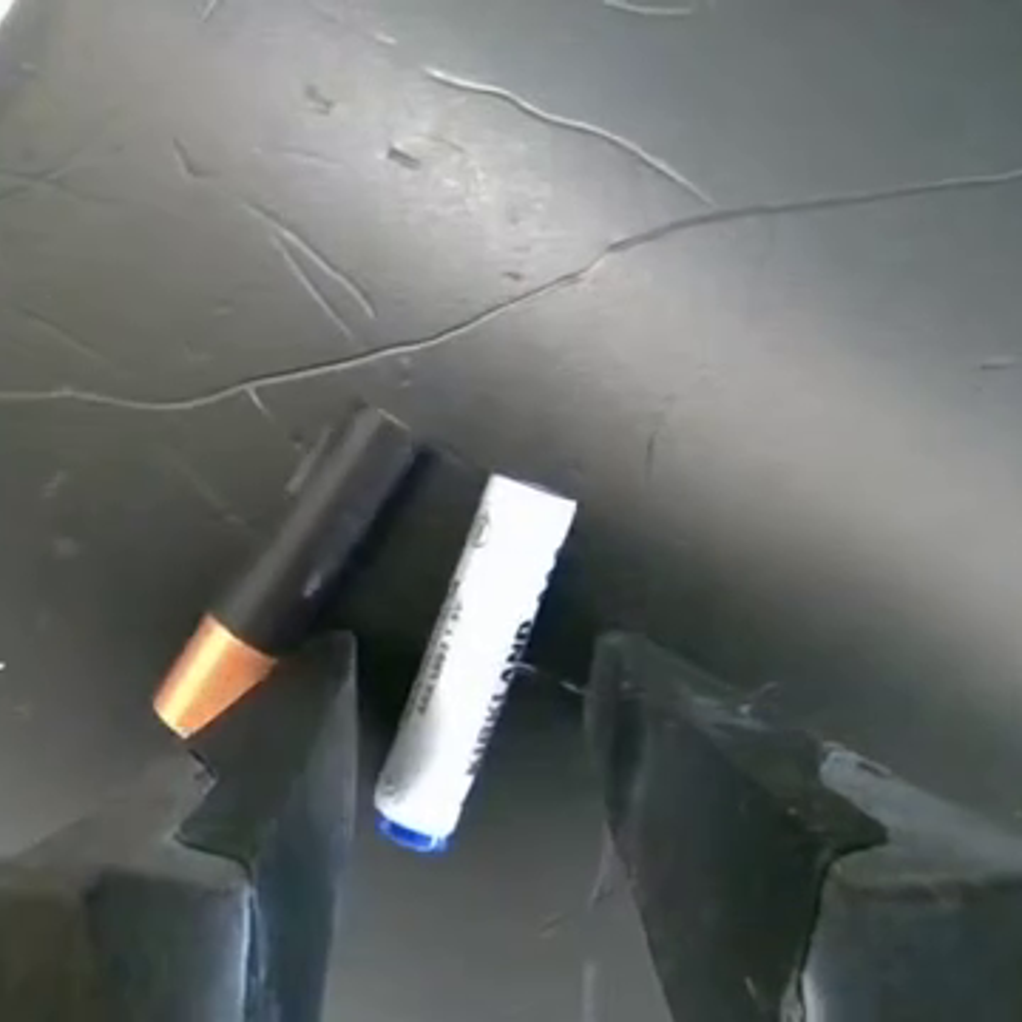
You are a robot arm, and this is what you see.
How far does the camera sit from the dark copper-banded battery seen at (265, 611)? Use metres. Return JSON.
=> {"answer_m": 0.107}
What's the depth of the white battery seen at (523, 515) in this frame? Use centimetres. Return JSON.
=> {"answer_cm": 10.2}
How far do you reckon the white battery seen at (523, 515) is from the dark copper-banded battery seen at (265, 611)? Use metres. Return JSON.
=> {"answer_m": 0.032}
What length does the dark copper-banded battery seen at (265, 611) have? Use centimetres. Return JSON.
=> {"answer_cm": 4.3}
